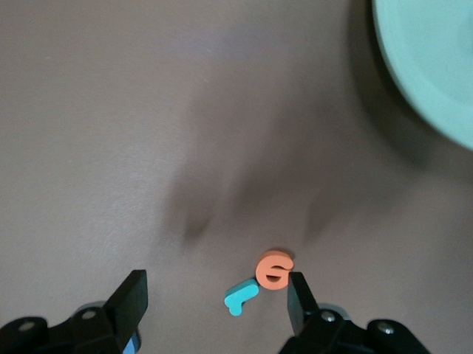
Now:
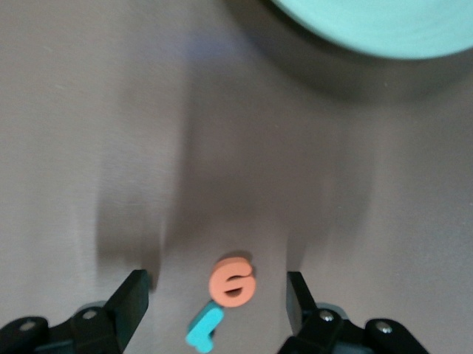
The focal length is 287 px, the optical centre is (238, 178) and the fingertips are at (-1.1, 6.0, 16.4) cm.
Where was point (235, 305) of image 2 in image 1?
[270, 288]
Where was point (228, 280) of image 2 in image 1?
[272, 267]
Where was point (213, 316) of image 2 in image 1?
[249, 290]
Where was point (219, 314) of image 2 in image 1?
[254, 290]
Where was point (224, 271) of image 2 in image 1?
[271, 259]
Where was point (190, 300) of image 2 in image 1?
[235, 272]
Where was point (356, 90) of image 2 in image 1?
[426, 158]
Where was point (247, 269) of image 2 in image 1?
[290, 264]
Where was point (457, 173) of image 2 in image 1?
out of view
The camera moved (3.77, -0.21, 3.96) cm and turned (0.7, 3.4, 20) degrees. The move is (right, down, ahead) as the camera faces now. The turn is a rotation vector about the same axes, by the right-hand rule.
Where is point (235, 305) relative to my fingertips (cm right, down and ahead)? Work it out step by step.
Match in image 1: (270, 288)
Lens distortion: small
Without the rotation = (270, 288) rotated by (-0.7, -3.4, -20) degrees = (289, 276)
Shift in x = 289 − 235 = 54 px
Pixels from centre = 289 − 238 = 51 px
Depth = (focal length × move right − pixels from centre × move ahead) ÷ shift = (287 × 3.77 − 51 × 3.96) ÷ 54 = (1081.99 − 201.96) ÷ 54 = 880.03 ÷ 54 = 16.3 cm
Right of the camera = (x − centre x) × depth ÷ focal length = (235 − 238) × 16.3 ÷ 287 = -0.2 cm
Down from the camera = (y − centre y) × depth ÷ focal length = (305 − 178) × 16.3 ÷ 287 = 7.2 cm
Offset = (right, down, depth) − fingertips = (-0.2, 7.2, 16.3) − (-1.1, 6.0, 16.4) = (0.9, 1.2, -0.1) cm
Between the fingers? maybe
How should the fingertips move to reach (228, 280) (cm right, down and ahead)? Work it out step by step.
Match in image 1: (272, 267)
Lens distortion: small
Without the rotation = (272, 267) rotated by (-0.7, -3.4, -20) degrees = (284, 256)
Shift in x = 284 − 228 = 56 px
Pixels from centre = 284 − 238 = 46 px
Depth = (focal length × move right − pixels from centre × move ahead) ÷ shift = (287 × 3.77 − 46 × 3.96) ÷ 56 = (1081.99 − 182.16) ÷ 56 = 899.83 ÷ 56 = 16.1 cm
Right of the camera = (x − centre x) × depth ÷ focal length = (228 − 238) × 16.1 ÷ 287 = -0.6 cm
Down from the camera = (y − centre y) × depth ÷ focal length = (280 − 178) × 16.1 ÷ 287 = 5.7 cm
Offset = (right, down, depth) − fingertips = (-0.6, 5.7, 16.1) − (-1.1, 6.0, 16.4) = (0.5, -0.3, -0.3) cm
Between the fingers? yes
